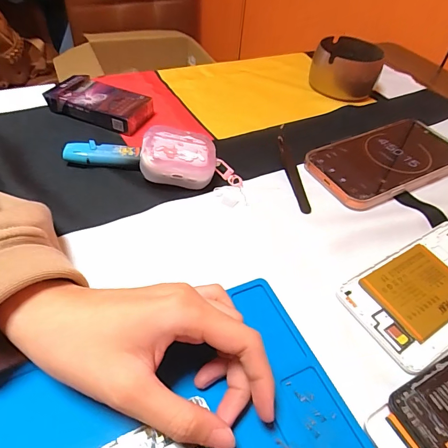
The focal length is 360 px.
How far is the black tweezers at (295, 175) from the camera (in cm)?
36.0
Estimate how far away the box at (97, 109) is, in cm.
38.5
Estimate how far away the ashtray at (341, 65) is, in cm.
46.8
